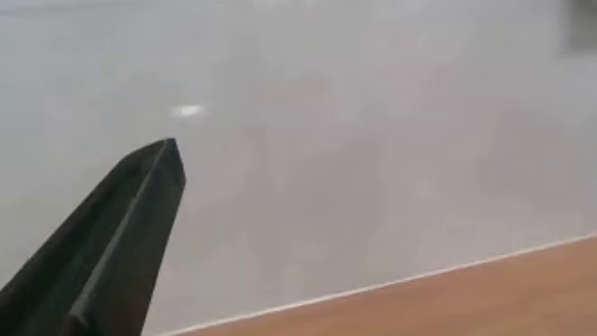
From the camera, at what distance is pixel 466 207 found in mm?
749

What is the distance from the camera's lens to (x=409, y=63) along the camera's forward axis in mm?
651

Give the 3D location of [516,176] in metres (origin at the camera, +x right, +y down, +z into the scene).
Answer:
(0.292, 0.011, 0.755)

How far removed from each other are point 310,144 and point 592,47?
38.6 centimetres

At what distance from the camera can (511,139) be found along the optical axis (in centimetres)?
72.8

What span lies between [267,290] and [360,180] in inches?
6.89

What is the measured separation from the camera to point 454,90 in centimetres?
67.9

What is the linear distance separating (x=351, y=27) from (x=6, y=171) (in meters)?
0.369

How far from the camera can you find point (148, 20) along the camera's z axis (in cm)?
56.8

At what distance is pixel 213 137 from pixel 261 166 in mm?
63

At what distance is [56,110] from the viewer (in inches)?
22.65

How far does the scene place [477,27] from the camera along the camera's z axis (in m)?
0.656

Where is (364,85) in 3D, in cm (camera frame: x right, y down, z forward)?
(7.4, -9.2, 64.6)

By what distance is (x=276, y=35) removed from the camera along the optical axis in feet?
1.977

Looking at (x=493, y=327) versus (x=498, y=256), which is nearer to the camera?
(x=493, y=327)

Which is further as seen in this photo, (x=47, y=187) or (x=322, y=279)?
(x=322, y=279)

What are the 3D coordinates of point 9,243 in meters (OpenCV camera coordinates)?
(-0.286, 0.076, 0.609)

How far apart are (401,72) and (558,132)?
0.254 metres

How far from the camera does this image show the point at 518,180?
0.756 meters

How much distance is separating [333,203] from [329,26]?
20.7 centimetres
